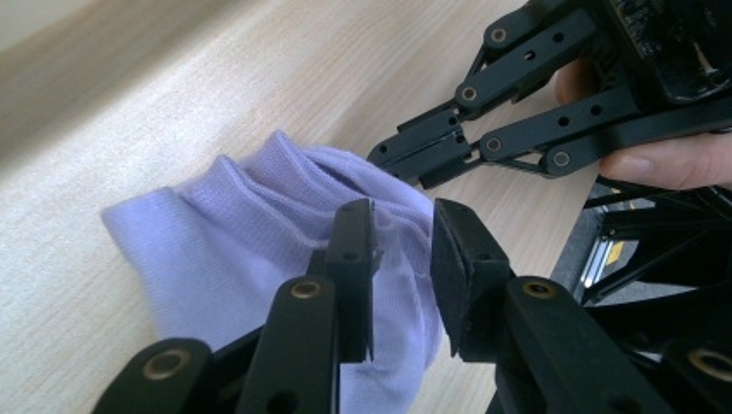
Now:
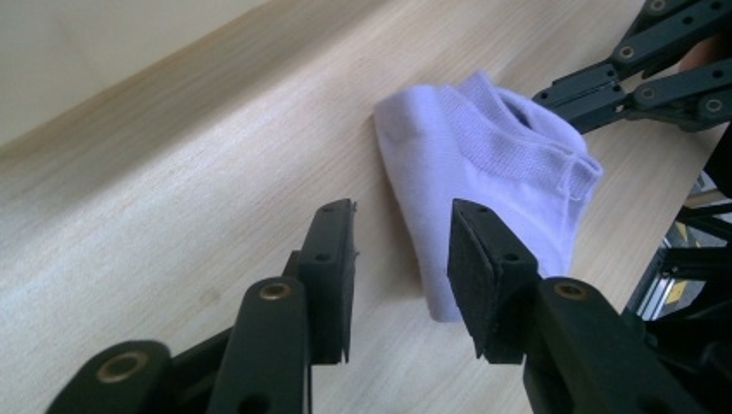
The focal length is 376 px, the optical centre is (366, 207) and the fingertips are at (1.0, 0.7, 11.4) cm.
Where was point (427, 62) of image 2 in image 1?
[249, 109]
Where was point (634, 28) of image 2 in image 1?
[478, 62]
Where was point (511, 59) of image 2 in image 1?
[359, 95]
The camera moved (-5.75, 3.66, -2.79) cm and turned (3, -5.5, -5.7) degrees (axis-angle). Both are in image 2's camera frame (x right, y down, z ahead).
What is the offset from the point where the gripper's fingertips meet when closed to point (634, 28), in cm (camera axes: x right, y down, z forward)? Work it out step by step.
Same point in image 1: (478, 62)
Lens distortion: small
Corrected for the turn = (478, 62) rotated by (-3, 5.5, 5.7) degrees = (529, 93)
Disparity in x = 529 - 634 = -105 px
Pixels from centre = 529 - 366 = 163 px
Depth = (focal length * move right - pixels from centre * move ahead) / disparity = (376 * (-5.75) - 163 * (-2.79)) / (-105) = (-2162 - (-454.77)) / (-105) = -1707.23 / (-105) = 16.3 cm
Right of the camera: about 11.8 cm
Down from the camera: about -7.8 cm
Offset = (right, down, depth) - fingertips = (11.8, -7.8, 16.3) - (1.0, 0.7, 11.4) = (10.8, -8.5, 4.9) cm
Between the fingers? no
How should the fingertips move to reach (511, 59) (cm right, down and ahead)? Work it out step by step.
Same point in image 1: (359, 95)
Lens distortion: small
Corrected for the turn = (359, 95) rotated by (-3, 5.5, 5.7) degrees = (405, 117)
Disparity in x = 405 - 511 = -106 px
Pixels from centre = 405 - 366 = 39 px
Depth = (focal length * move right - pixels from centre * move ahead) / disparity = (376 * (-5.75) - 39 * (-2.79)) / (-106) = (-2162 - (-108.81)) / (-106) = -2053.19 / (-106) = 19.4 cm
Right of the camera = (x - centre x) * depth / focal length = (511 - 366) * 19.4 / 376 = 7.5 cm
Down from the camera = (y - centre y) * depth / focal length = (59 - 207) * 19.4 / 376 = -7.6 cm
Offset = (right, down, depth) - fingertips = (7.5, -7.6, 19.4) - (1.0, 0.7, 11.4) = (6.5, -8.3, 8.0) cm
Between the fingers? no
